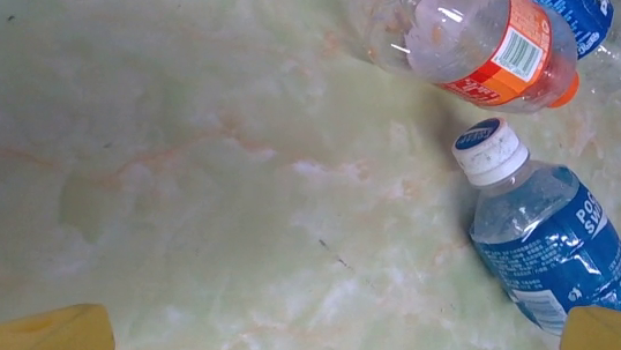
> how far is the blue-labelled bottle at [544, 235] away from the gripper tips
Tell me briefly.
Estimated at 148 mm.
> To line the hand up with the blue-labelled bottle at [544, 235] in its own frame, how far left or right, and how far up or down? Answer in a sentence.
Go 95 mm to the right and 59 mm down.
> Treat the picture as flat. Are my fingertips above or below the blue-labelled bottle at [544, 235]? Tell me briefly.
The fingertips appear below the blue-labelled bottle at [544, 235] in the picture.
